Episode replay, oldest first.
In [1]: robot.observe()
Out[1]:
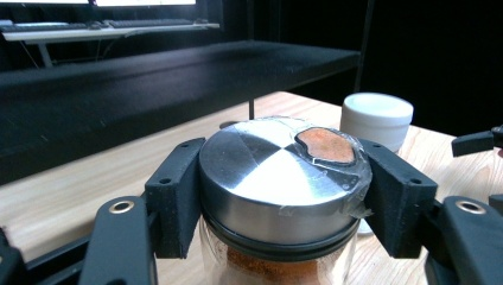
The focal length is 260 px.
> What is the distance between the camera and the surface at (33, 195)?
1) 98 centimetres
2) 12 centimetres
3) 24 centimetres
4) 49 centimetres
3
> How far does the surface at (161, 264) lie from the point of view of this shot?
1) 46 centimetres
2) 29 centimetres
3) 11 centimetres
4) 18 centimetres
4
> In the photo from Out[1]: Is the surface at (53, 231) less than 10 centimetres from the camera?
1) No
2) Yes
1
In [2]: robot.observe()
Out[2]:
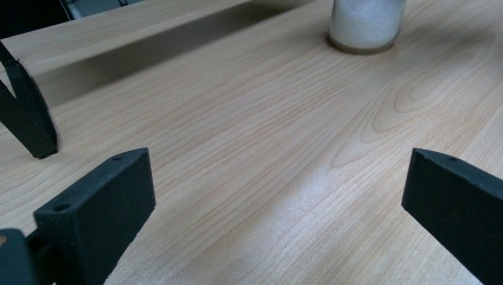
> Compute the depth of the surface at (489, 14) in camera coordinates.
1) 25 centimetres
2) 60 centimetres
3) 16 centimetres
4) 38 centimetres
1
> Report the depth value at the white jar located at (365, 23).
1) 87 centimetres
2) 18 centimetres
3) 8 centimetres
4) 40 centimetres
2
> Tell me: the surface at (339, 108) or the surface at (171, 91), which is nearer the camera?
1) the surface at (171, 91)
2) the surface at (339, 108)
2
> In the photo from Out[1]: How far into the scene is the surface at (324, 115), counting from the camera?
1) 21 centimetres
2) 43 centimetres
2
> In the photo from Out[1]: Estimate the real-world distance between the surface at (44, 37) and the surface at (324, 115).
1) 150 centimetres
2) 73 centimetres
1
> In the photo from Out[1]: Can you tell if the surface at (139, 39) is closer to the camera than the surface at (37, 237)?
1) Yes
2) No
2
